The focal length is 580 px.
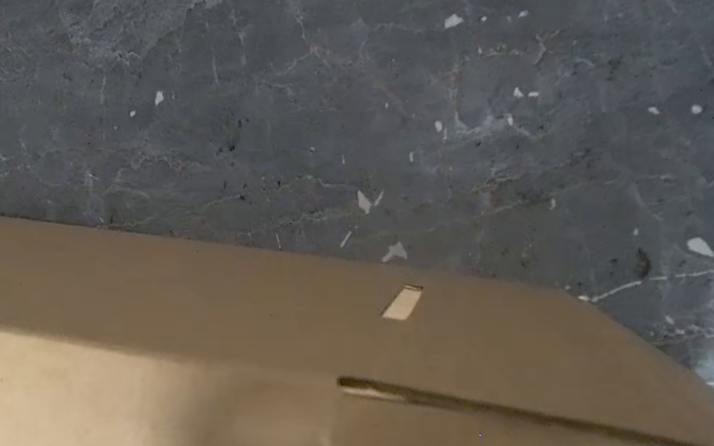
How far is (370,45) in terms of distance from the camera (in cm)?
25.5

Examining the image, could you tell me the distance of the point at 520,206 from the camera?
0.804 feet

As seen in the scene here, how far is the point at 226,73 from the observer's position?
0.269m

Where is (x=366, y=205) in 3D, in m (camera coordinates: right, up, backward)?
(0.002, 0.006, -0.258)

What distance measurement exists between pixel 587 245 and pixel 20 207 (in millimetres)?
278

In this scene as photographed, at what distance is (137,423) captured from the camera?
104 mm

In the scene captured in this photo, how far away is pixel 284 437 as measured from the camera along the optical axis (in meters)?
0.100

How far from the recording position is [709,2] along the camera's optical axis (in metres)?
0.230

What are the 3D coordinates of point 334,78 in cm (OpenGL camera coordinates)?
(-1.2, 5.8, -25.9)

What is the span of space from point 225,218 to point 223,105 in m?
0.049

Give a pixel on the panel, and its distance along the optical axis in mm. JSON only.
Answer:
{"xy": [116, 398], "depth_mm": 105}

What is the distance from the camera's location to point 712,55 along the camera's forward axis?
0.231 meters

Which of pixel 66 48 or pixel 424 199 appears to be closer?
pixel 424 199

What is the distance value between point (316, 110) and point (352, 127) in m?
0.018

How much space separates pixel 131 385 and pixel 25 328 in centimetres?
2.8

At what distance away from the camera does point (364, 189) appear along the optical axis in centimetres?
25.8

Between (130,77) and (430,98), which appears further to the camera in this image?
(130,77)

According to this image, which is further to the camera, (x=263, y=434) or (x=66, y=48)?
(x=66, y=48)
